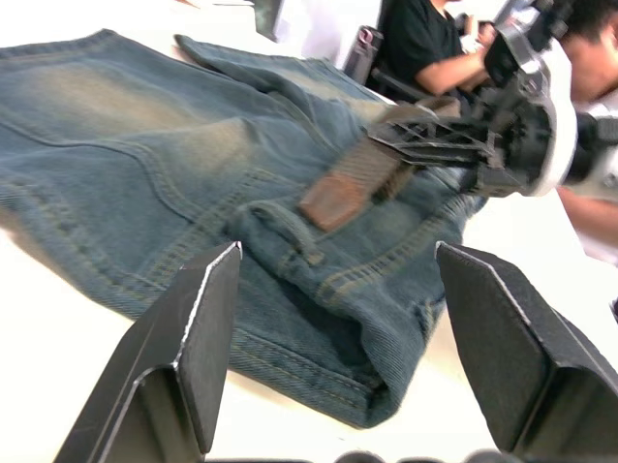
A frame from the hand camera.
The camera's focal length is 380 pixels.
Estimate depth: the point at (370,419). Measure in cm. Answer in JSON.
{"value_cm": 15.7}
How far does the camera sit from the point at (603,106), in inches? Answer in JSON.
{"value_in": 9.4}
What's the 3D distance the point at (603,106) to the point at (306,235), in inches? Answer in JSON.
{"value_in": 8.3}
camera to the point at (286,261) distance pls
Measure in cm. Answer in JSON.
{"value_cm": 19.1}
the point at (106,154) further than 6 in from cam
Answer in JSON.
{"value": true}
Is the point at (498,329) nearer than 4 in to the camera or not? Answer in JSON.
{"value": true}
